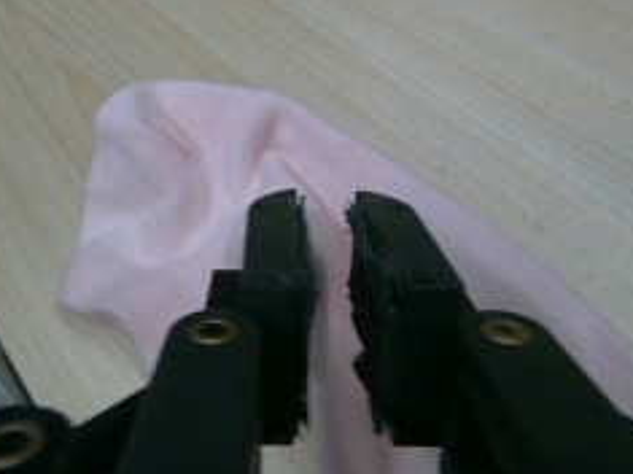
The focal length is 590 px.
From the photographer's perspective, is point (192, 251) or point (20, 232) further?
point (20, 232)

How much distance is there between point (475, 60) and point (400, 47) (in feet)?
0.073

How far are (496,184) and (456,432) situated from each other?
0.290ft

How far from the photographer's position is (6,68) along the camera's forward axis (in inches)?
8.34

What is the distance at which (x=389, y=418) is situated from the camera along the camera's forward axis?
0.079 m

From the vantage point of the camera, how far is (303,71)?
0.583ft

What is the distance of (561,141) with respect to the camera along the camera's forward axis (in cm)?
15.0

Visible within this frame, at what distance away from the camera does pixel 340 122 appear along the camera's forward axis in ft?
0.549

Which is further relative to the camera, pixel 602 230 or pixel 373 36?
pixel 373 36

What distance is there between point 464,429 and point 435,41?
0.128 m

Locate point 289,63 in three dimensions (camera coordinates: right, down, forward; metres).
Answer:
(-0.009, -0.054, 0.180)

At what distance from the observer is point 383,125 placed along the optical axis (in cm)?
16.4

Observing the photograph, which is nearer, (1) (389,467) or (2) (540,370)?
(2) (540,370)

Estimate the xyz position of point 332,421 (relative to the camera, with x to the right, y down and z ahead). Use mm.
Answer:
(3, 35, 115)

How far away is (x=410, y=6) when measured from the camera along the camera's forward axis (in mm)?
178

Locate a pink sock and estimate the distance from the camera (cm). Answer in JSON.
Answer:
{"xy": [176, 187], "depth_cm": 16.9}

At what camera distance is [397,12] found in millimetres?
178

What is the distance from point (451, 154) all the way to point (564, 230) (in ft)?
0.110
